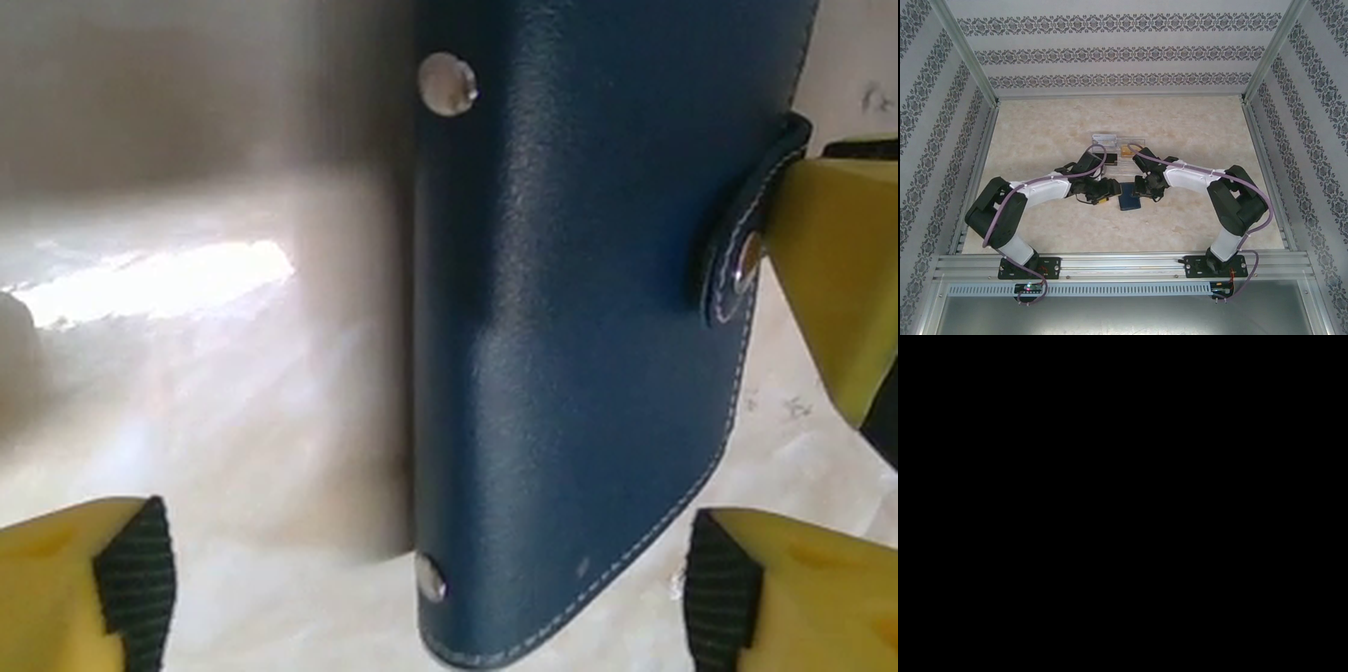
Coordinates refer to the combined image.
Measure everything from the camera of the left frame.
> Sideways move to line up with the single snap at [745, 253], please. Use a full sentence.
To be in line with the single snap at [745, 253], the fingertips should slide 4.8 cm right.
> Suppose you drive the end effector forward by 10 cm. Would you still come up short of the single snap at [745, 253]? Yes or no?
No.
